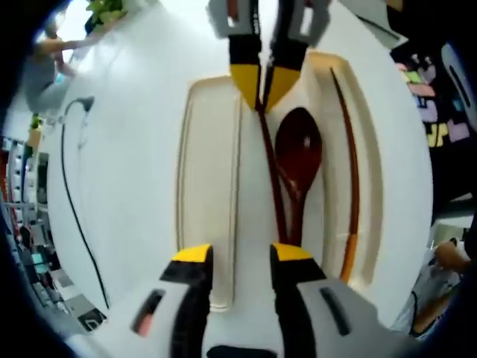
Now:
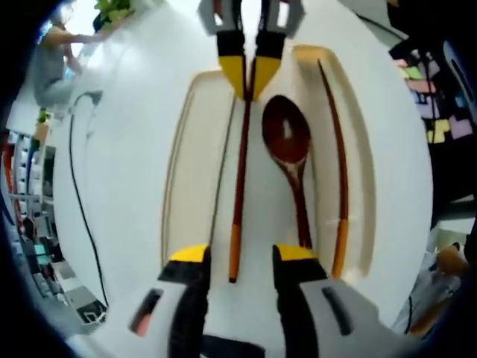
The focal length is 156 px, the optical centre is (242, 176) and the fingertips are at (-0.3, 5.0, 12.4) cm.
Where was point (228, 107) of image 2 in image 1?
[235, 117]
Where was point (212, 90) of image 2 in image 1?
[213, 98]
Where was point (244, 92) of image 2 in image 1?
[257, 103]
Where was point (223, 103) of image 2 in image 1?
[228, 113]
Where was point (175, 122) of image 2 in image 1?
[177, 134]
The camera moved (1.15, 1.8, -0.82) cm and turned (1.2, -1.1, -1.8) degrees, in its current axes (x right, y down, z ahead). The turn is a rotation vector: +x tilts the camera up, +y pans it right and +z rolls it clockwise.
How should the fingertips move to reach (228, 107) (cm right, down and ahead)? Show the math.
Same point in image 1: (235, 117)
Lens distortion: too large to triangulate
Depth by eye ≈ 14.4 cm
Right of the camera ≈ -1.4 cm
Down from the camera ≈ -6.9 cm
From the fingertips = (right, down, depth) − fingertips = (-1.4, -6.9, 14.4) − (-0.3, 5.0, 12.4) = (-1.1, -11.9, 2.0) cm
Between the fingers? no
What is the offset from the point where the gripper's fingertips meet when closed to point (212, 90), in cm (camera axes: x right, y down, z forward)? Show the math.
Same point in image 1: (213, 98)
Lens distortion: too large to triangulate
Depth by eye ≈ 14.9 cm
Right of the camera ≈ -3.3 cm
Down from the camera ≈ -9.3 cm
From the fingertips = (right, down, depth) − fingertips = (-3.3, -9.3, 14.9) − (-0.3, 5.0, 12.4) = (-3.0, -14.3, 2.5) cm
Between the fingers? no
